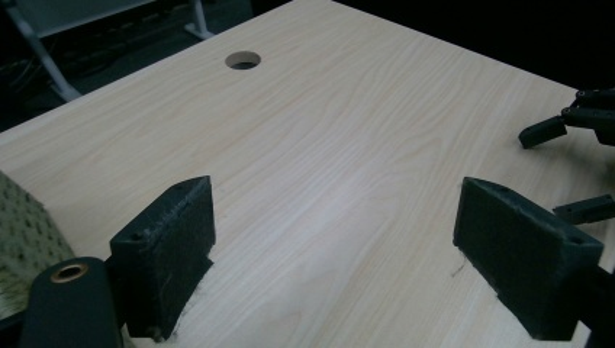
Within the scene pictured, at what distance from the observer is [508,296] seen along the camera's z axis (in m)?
0.076

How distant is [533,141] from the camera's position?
33.3 cm

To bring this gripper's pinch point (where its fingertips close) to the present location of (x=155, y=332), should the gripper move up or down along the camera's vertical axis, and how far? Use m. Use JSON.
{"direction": "down", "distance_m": 0.028}

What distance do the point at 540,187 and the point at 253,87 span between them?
0.339 meters

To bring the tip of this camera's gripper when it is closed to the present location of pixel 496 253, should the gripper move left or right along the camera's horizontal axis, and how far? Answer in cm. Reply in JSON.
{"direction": "right", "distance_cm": 3.8}

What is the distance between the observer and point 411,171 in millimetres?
320

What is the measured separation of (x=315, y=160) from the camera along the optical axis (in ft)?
1.063

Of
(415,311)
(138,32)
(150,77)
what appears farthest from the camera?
(138,32)

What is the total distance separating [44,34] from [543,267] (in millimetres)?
1735

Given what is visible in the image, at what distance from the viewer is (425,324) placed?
22.6cm

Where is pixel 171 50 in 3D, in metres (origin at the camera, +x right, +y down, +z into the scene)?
(-0.734, -0.676, 1.708)

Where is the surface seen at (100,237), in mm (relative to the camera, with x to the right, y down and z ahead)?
(-172, 54, 262)

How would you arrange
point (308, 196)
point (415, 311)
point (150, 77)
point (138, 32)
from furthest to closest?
point (138, 32)
point (150, 77)
point (308, 196)
point (415, 311)

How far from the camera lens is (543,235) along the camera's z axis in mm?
67

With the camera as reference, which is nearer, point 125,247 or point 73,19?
point 125,247

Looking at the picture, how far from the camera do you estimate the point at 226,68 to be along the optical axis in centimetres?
42.5

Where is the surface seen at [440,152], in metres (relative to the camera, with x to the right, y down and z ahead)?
(0.145, -0.022, 0.339)

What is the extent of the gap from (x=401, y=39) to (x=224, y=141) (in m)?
0.335

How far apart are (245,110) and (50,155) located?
0.673 ft

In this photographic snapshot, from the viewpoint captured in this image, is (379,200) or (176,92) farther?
(176,92)

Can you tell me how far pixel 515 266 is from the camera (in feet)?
0.243

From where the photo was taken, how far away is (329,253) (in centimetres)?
25.9

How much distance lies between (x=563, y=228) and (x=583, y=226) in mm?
298

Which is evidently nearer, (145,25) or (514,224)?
(514,224)

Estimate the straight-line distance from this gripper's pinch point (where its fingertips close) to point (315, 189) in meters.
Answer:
0.188

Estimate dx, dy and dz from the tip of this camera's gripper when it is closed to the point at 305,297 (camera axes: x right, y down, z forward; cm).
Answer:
(-1.1, 8.7, 12.3)

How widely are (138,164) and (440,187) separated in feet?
0.985
